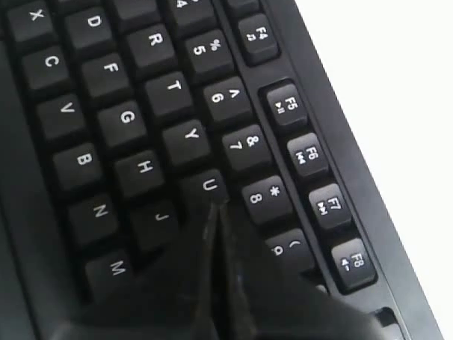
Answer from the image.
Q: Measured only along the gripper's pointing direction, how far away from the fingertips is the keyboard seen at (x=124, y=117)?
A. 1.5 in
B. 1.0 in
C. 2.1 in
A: B
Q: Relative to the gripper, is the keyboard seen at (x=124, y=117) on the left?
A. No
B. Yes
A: B
